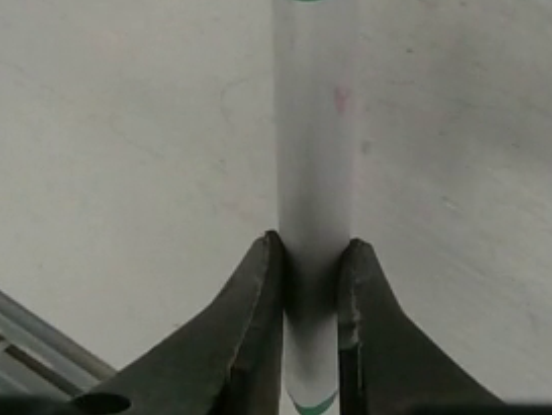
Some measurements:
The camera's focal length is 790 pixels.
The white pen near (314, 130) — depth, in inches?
4.8 in.

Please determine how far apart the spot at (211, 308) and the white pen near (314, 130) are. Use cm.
3.1 cm.

